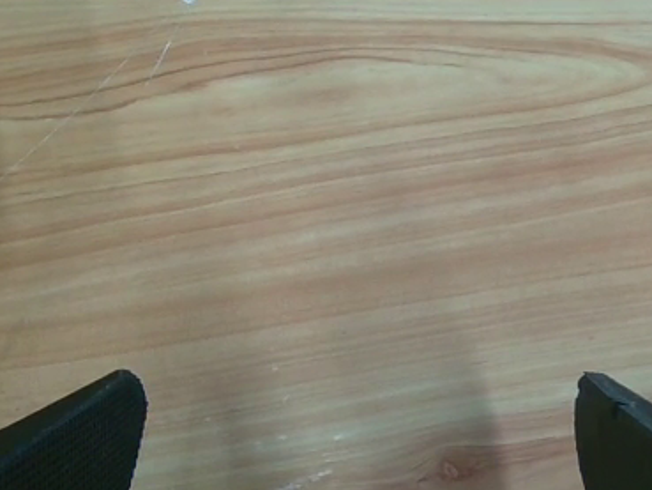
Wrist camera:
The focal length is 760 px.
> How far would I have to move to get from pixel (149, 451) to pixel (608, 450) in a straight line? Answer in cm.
10.5 centimeters
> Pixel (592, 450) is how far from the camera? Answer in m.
0.132 meters
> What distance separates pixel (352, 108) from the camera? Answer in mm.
225 millimeters
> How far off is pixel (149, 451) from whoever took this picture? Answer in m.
0.178 meters
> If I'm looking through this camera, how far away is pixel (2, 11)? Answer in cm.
22.6 centimeters
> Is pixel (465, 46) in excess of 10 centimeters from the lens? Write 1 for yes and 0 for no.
1
